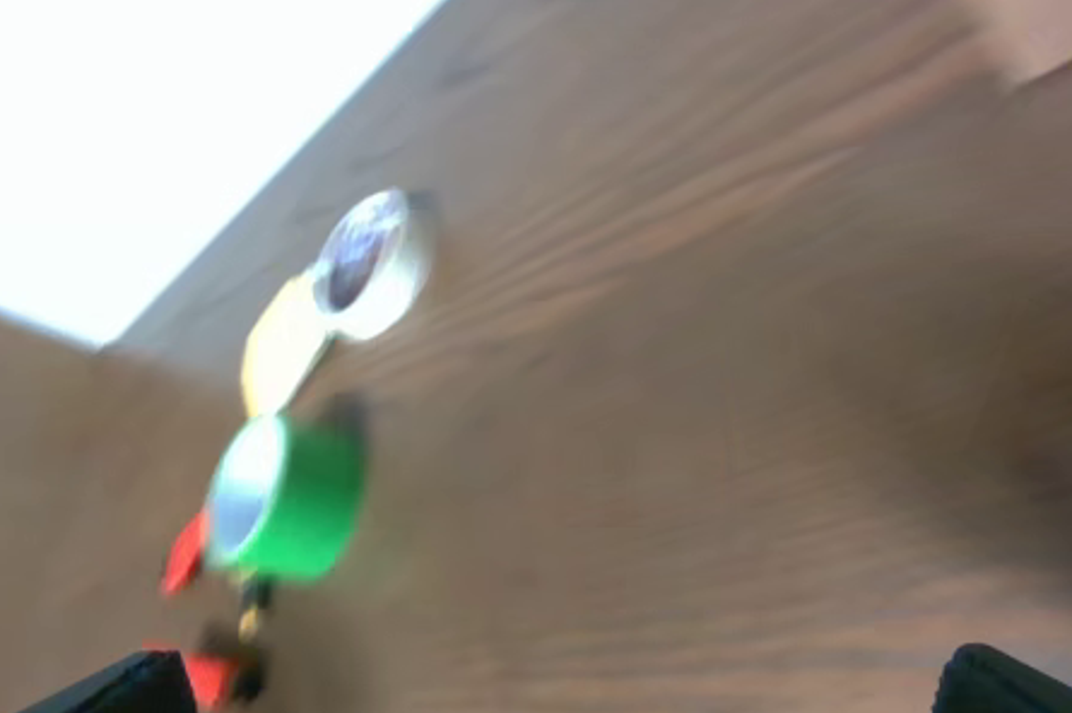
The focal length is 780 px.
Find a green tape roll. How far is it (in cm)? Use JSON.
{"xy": [285, 495], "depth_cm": 40.8}
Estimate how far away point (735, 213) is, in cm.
30.5
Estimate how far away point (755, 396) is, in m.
0.271
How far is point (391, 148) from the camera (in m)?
0.565
